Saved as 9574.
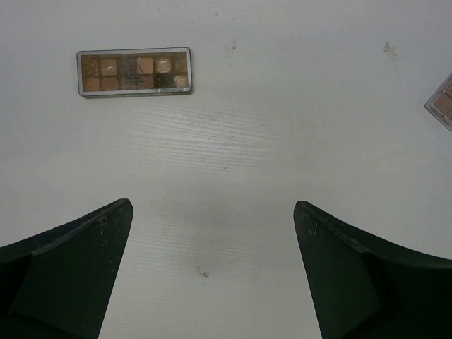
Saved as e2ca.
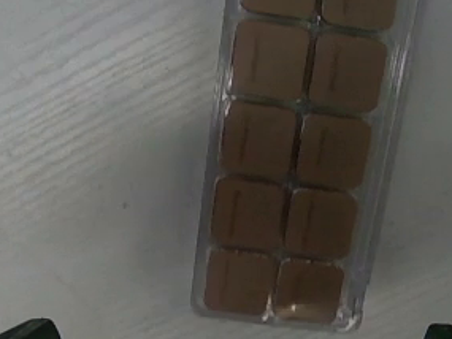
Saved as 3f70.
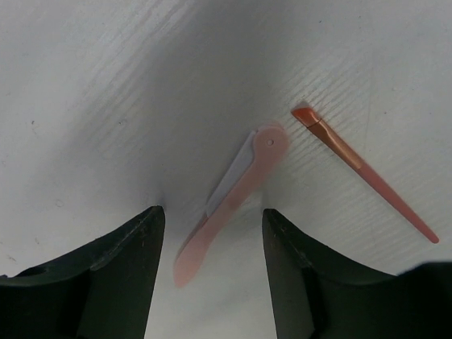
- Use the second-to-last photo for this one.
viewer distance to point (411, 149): 7in
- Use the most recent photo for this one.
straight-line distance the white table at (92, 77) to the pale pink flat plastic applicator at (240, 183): 3in
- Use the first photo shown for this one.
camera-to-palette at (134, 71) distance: 12in
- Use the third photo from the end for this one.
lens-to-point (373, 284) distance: 3in
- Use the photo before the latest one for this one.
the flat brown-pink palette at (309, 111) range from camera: 7in
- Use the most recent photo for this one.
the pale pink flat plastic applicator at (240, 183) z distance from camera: 6in
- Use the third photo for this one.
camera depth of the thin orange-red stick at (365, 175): 6in
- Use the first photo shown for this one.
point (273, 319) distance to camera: 13in
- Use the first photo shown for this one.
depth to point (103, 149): 13in
